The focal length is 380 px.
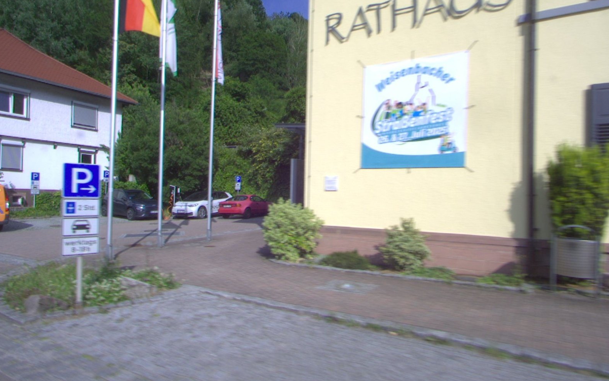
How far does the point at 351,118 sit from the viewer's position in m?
7.85

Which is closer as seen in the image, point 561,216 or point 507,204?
point 561,216

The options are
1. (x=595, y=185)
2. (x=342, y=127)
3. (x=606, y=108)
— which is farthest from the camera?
(x=342, y=127)

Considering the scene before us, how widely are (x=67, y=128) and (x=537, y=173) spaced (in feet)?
83.6

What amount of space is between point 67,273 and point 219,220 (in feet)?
45.6

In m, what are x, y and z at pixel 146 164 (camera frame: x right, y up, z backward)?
(-9.91, 1.55, -23.87)

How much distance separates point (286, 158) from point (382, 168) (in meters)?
16.3

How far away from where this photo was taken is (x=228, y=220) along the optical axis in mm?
20382

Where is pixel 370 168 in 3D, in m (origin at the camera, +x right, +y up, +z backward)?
(1.33, 0.43, -7.60)

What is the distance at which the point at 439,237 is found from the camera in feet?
22.3

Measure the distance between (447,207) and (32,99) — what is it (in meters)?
24.1

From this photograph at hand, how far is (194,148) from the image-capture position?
24.5 metres

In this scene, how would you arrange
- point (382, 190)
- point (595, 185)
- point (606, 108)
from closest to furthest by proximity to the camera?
point (595, 185), point (606, 108), point (382, 190)

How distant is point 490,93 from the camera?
647 cm

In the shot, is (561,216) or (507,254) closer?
(561,216)

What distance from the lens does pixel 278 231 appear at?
7.75 metres

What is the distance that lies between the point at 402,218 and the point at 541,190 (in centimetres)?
236

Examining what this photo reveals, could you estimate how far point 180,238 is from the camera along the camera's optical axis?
12574 mm

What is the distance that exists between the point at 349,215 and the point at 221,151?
69.8ft

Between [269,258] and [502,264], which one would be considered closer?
[502,264]

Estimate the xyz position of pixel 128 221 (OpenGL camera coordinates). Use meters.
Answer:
(-9.09, -1.54, -19.76)

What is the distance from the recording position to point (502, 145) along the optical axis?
20.9 ft

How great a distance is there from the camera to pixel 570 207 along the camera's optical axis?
5264mm
